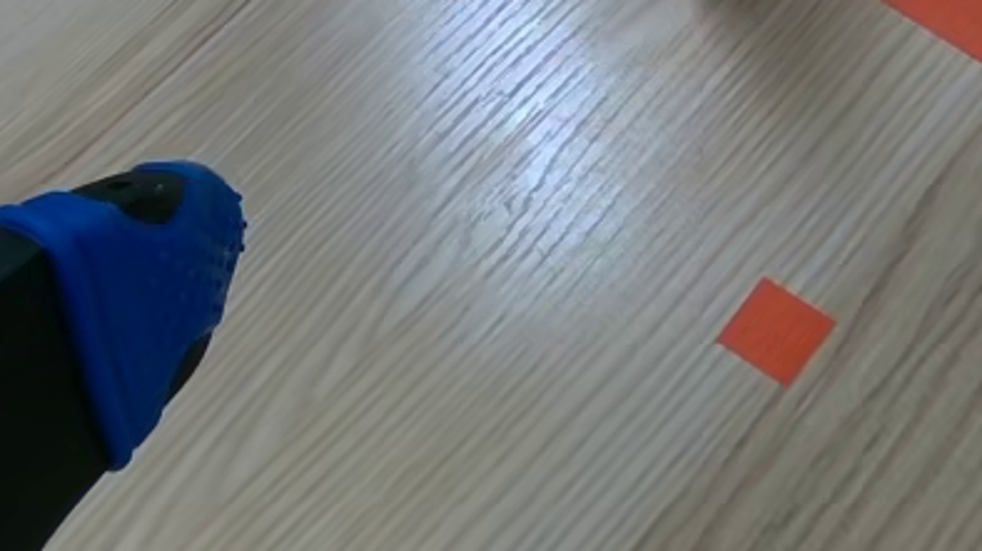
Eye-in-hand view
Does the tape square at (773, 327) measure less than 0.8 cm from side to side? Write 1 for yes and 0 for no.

0

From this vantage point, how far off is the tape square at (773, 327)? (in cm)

The depth of the tape square at (773, 327) is 22.7 cm.

